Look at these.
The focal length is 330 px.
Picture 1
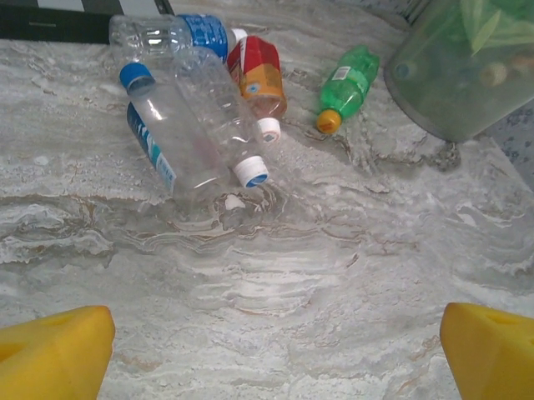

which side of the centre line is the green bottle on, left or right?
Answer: right
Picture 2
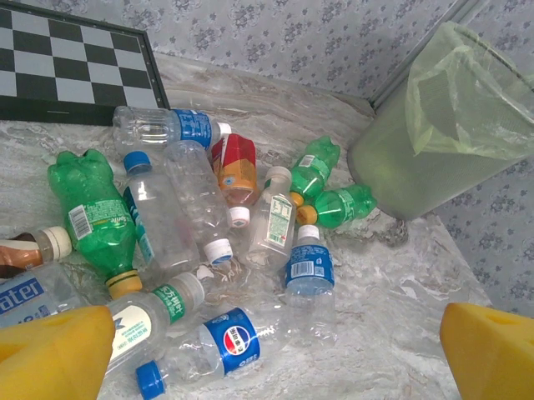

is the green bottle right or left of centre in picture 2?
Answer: left
